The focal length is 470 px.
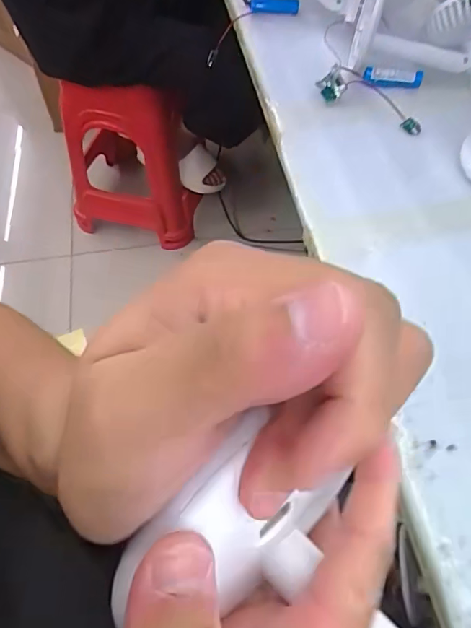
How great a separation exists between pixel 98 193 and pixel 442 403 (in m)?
1.312

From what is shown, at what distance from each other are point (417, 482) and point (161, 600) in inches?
9.82

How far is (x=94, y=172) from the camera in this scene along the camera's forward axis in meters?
1.791

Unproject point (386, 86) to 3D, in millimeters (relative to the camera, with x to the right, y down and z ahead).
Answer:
(175, -263, 543)

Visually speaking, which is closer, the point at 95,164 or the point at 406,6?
the point at 406,6

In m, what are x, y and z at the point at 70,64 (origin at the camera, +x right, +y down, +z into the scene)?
(-0.408, -0.615, 1.158)

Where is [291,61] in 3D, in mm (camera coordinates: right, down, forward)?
(81, -365, 680)

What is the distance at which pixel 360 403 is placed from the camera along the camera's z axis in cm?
9.3

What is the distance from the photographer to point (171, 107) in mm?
1133

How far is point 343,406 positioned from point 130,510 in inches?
2.21

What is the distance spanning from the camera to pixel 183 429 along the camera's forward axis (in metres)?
0.096

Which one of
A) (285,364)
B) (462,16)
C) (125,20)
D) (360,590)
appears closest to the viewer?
(285,364)

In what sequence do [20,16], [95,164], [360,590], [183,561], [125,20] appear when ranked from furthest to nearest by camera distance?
[95,164], [20,16], [125,20], [360,590], [183,561]

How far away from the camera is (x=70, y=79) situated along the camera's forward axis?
3.790 feet

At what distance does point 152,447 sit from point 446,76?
0.580m

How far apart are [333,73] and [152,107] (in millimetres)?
722

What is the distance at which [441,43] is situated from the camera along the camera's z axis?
20.19 inches

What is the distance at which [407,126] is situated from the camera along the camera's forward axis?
1.666 ft

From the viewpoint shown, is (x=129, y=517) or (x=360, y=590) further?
(x=360, y=590)

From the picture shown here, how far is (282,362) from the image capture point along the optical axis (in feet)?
0.287

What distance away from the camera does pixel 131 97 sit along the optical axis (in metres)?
1.117

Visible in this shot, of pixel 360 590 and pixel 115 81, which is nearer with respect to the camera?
pixel 360 590

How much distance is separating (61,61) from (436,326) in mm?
1174
